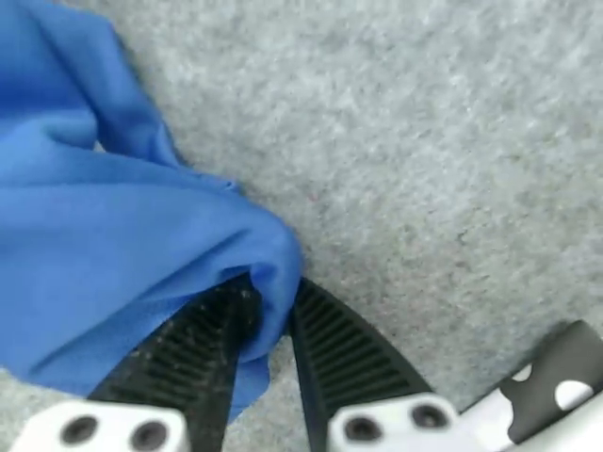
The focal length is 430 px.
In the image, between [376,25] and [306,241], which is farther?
[306,241]

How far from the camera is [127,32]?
0.095 meters

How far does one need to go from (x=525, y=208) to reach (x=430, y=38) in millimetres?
51

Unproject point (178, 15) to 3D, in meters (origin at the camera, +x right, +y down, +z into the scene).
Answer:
(-0.026, -0.045, 0.094)

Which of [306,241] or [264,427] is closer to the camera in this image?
[306,241]

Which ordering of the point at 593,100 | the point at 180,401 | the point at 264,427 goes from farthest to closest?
the point at 264,427, the point at 593,100, the point at 180,401

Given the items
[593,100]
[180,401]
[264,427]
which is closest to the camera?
[180,401]

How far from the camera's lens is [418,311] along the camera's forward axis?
12.5 cm

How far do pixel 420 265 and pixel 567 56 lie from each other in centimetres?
6.1

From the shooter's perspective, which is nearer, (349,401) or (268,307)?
(349,401)

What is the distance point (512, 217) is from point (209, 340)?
84mm

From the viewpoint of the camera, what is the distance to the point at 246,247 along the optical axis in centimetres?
10.7

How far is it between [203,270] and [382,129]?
0.058 metres

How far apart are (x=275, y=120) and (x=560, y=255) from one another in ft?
0.283

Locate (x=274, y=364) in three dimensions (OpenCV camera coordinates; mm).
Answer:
(-7, 44, 132)

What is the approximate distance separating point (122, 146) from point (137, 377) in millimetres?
52

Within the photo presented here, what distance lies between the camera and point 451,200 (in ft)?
0.368

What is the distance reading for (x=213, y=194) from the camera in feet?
0.332

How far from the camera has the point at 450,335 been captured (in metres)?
0.129

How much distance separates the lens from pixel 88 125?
9.4 centimetres

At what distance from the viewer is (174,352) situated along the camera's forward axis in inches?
3.64

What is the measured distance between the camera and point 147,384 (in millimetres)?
84

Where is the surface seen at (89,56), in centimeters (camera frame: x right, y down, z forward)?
(-4.4, -3.5, 9.1)
